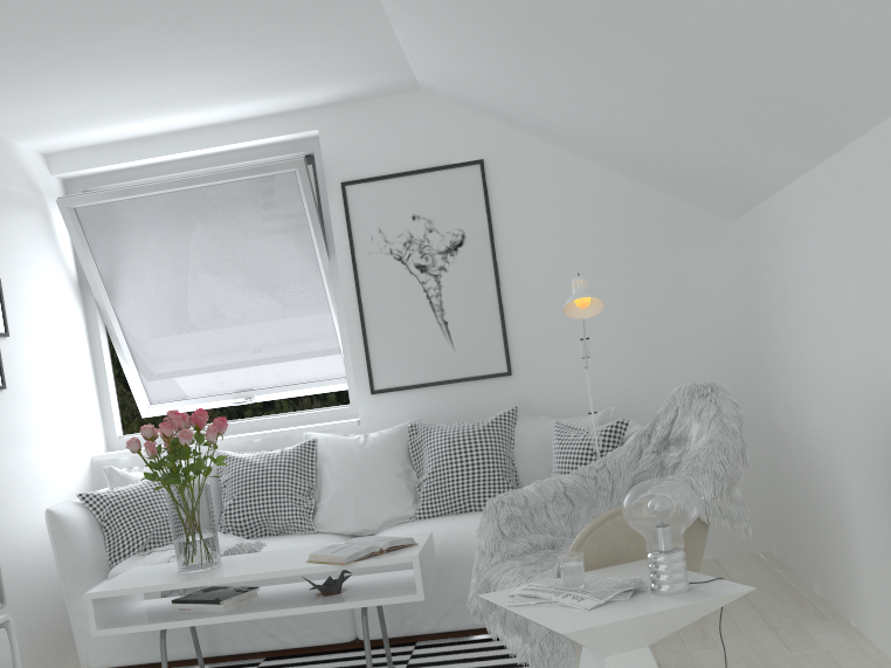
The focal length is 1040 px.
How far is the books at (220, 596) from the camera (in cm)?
385.1
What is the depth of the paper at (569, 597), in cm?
264.1
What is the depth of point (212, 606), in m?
3.838
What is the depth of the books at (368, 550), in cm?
370.8
